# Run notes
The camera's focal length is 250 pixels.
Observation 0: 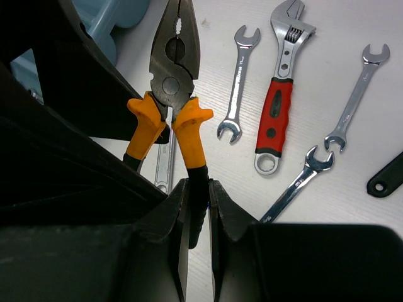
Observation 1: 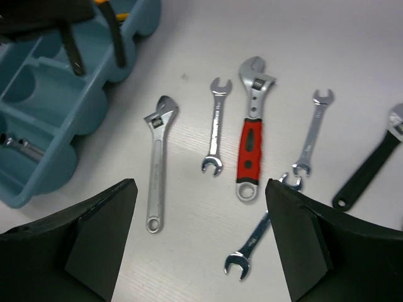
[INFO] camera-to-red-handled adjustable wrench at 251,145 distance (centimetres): 38.1
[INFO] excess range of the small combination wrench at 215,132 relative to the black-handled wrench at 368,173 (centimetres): 8.9
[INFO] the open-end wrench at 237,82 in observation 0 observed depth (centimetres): 36.1
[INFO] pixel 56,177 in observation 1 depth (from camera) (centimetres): 43.1
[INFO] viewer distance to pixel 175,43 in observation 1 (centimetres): 51.5
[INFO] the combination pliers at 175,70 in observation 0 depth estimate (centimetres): 11.6
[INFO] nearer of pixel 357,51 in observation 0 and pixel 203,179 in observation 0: pixel 203,179 in observation 0
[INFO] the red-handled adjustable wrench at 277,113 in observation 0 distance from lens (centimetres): 32.1
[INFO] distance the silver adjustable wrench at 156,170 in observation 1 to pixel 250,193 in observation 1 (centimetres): 16.0
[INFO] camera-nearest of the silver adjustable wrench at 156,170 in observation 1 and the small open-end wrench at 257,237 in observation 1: small open-end wrench
